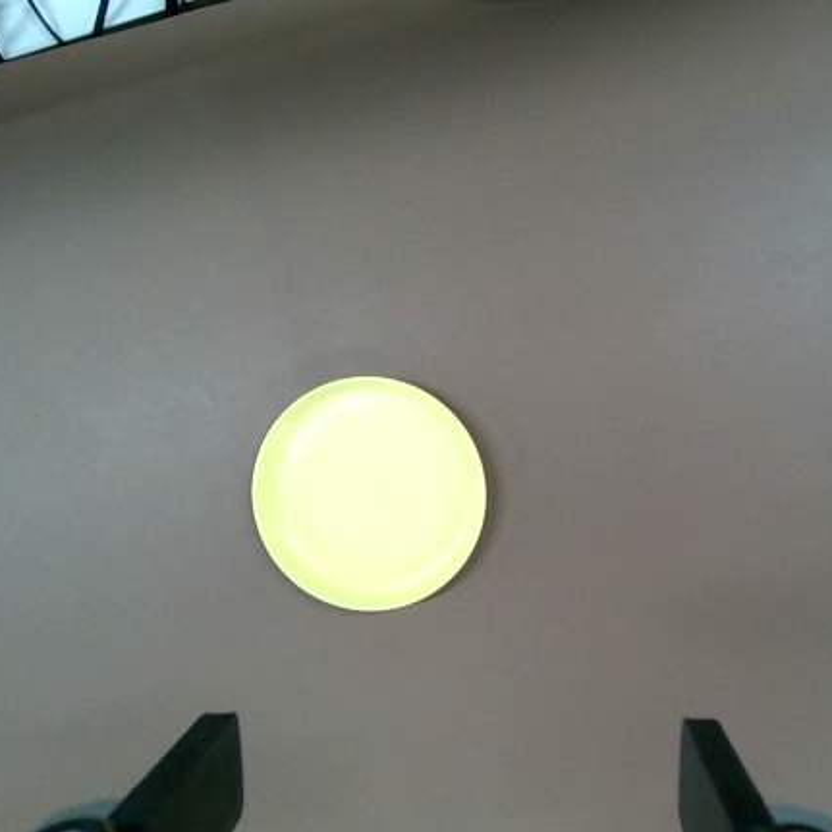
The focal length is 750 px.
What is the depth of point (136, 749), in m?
0.62
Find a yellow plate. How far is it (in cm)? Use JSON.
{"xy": [369, 491], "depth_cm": 59.4}
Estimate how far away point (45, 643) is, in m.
0.62
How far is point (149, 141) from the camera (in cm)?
58.4
